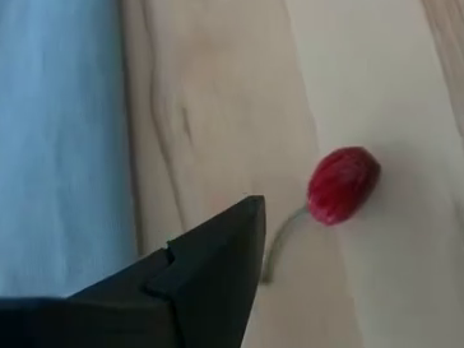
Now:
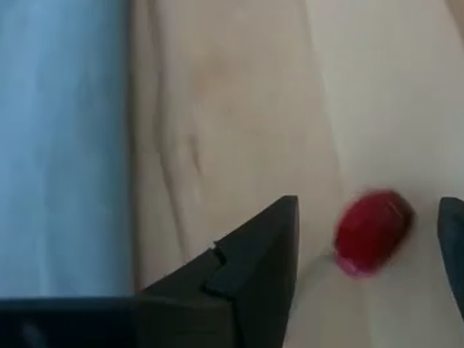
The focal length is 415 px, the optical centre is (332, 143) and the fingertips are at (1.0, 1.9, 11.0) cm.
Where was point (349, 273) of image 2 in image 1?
[324, 222]
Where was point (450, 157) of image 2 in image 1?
[414, 117]
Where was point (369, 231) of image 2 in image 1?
[340, 183]
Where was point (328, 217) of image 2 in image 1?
[305, 174]
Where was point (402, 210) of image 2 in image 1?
[368, 164]
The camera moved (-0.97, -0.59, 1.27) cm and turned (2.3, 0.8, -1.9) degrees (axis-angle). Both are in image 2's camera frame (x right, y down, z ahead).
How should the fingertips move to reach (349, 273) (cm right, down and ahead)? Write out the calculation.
Match in image 1: (324, 222)
Lens distortion: small
With the camera's turn undone = (324, 222) rotated by (-2.3, -0.8, 1.9) degrees = (315, 239)
Disparity in x = 315 - 349 = -34 px
Pixels from centre = 315 - 332 = -17 px
Depth = (focal length * move right - pixels from centre * move ahead) / disparity = (415 * (-0.97) - (-17) * 1.27) / (-34) = (-402.55 - (-21.59)) / (-34) = -380.96 / (-34) = 11.2 cm
Right of the camera = (x - centre x) * depth / focal length = (349 - 332) * 11.2 / 415 = 0.5 cm
Down from the camera = (y - centre y) * depth / focal length = (273 - 143) * 11.2 / 415 = 3.5 cm
From the fingertips = (right, down, depth) - fingertips = (0.5, 3.5, 11.2) - (1.0, 1.9, 11.0) = (-0.5, 1.6, 0.2) cm
Is that point where the fingertips would close? maybe
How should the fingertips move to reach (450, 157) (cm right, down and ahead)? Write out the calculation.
Match in image 1: (414, 117)
Lens distortion: small
With the camera's turn undone = (414, 117) rotated by (-2.3, -0.8, 1.9) degrees = (408, 136)
Disparity in x = 408 - 450 = -42 px
Pixels from centre = 408 - 332 = 76 px
Depth = (focal length * move right - pixels from centre * move ahead) / disparity = (415 * (-0.97) - 76 * 1.27) / (-42) = (-402.55 - 96.52) / (-42) = -499.07 / (-42) = 11.9 cm
Right of the camera = (x - centre x) * depth / focal length = (450 - 332) * 11.9 / 415 = 3.4 cm
Down from the camera = (y - centre y) * depth / focal length = (157 - 143) * 11.9 / 415 = 0.4 cm
From the fingertips = (right, down, depth) - fingertips = (3.4, 0.4, 11.9) - (1.0, 1.9, 11.0) = (2.4, -1.5, 0.9) cm
Is that point where the fingertips would close? maybe
